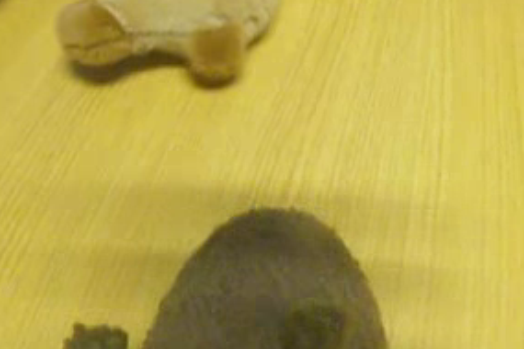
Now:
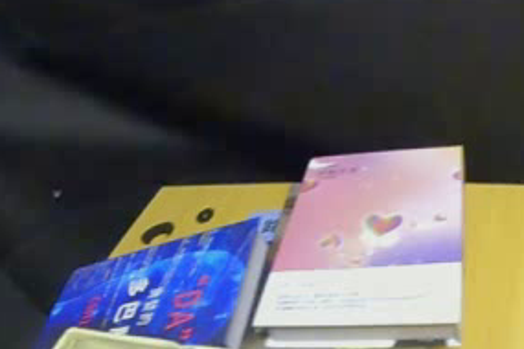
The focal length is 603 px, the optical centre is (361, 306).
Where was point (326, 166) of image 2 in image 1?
out of view
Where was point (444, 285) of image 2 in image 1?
out of view
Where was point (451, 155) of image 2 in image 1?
out of view
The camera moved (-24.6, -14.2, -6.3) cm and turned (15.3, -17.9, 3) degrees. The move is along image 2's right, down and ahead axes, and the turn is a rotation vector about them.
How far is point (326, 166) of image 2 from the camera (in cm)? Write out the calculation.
Match in image 1: out of view, so can't triangulate
Estimated depth ~ 59.0 cm
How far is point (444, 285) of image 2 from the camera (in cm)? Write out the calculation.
Match in image 1: out of view, so can't triangulate
Estimated depth ~ 43.5 cm
